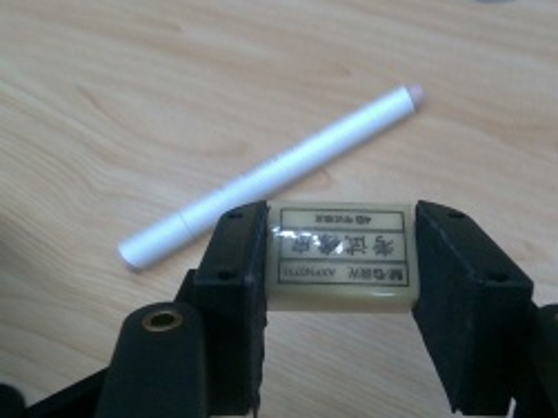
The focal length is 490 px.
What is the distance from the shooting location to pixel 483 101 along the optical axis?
0.726 ft

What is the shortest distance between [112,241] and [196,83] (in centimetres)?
9.2

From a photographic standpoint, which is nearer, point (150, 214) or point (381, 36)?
point (150, 214)

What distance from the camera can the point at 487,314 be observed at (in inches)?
2.80

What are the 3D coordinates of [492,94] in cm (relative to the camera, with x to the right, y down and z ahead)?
(10.0, -5.3, 22.3)

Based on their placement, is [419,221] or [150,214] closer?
[419,221]

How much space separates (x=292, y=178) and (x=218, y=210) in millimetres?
33

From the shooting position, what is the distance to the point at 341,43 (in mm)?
250

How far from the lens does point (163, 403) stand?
55 mm

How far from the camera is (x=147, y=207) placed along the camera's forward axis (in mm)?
206

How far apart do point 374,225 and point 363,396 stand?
0.280 ft

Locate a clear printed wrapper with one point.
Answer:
[339, 256]

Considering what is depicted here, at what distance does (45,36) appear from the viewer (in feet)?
0.894

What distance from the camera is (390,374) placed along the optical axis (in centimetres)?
16.1

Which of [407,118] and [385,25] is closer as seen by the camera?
[407,118]

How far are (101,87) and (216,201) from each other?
4.06 inches

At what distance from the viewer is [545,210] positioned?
189 millimetres

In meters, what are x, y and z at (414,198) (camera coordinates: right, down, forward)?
(0.056, -0.004, 0.197)
